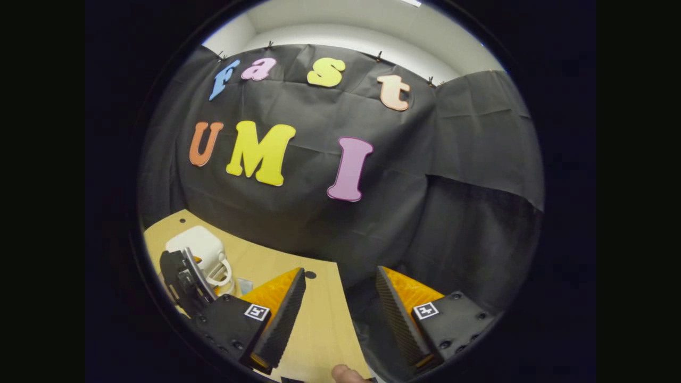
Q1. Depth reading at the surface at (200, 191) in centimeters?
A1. 74.0 centimetres.

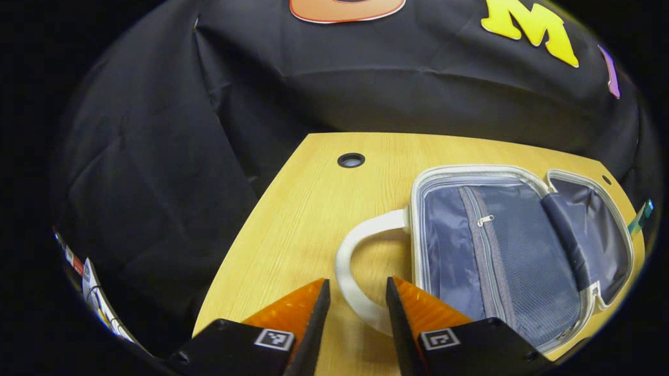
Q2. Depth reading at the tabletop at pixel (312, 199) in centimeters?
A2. 29.6 centimetres.

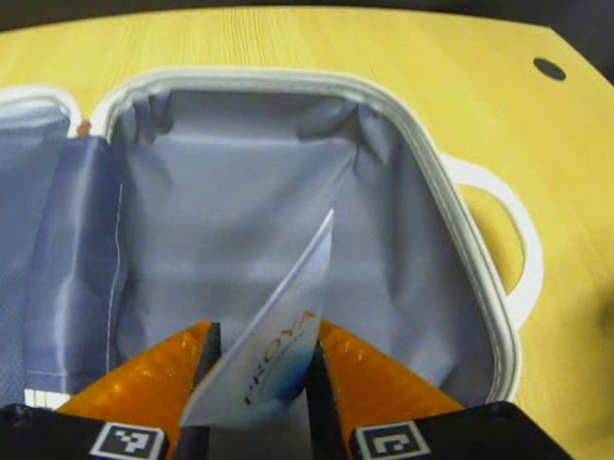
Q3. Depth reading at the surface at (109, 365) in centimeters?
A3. 16.4 centimetres.

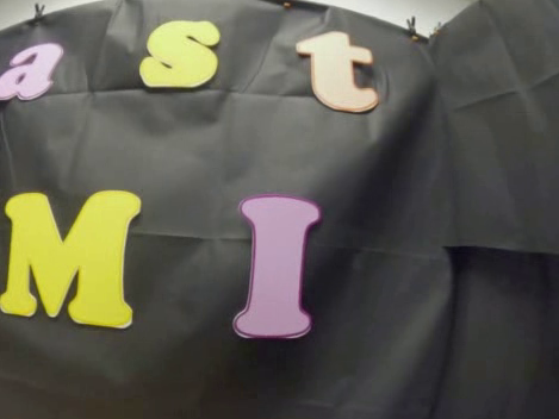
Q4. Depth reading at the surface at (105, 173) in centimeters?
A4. 76.5 centimetres.

